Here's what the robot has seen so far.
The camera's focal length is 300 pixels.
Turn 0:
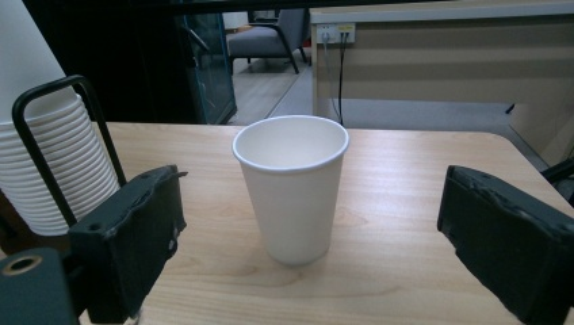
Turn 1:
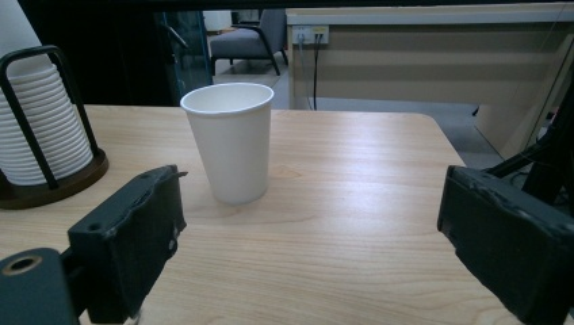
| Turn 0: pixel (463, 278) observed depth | 197 mm |
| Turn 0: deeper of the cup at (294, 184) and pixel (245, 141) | pixel (245, 141) |
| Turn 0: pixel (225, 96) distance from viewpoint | 2051 mm |
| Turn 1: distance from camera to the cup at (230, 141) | 225 mm |
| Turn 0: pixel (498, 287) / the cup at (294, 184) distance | 109 mm |
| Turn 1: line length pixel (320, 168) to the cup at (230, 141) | 119 mm |
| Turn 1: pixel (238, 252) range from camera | 215 mm |
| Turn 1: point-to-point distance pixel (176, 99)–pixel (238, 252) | 1539 mm |
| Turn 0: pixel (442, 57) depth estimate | 1278 mm |
